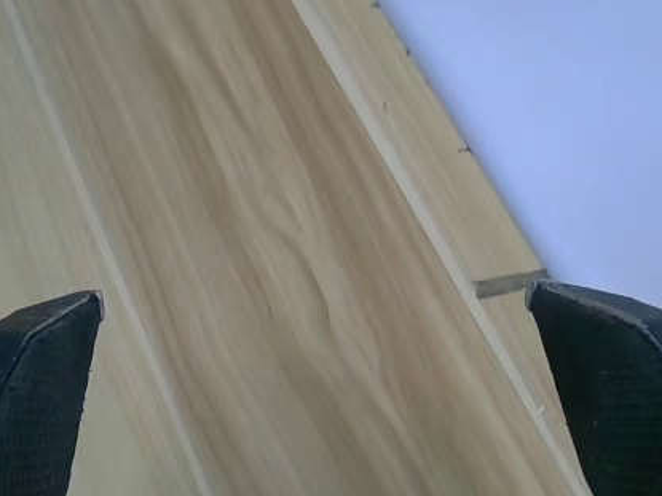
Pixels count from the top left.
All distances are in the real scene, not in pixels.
1. From the spot at pixel 374,391, how far is the spot at pixel 0,338? No need to be exact.
20cm.
2. is the spot at pixel 393,300 nearer to camera compared to the spot at pixel 0,338
No.
3. If I'm looking through this camera, how far away is the spot at pixel 43,185? No need to be exact.
24cm.
4. For this image, determine the depth of the spot at pixel 374,391. No need to be exact.
26cm.
5. The spot at pixel 42,176 — depth? No need to be exact.
24cm.
6. How distant is the spot at pixel 43,185 from the spot at pixel 216,80? No need to be exact.
10cm.
7. Give me the range from the camera to the spot at pixel 216,80. No need to be exact.
30cm.
8. Estimate the distance that separates the spot at pixel 42,176 and the spot at pixel 393,300. No need to be exact.
16cm.
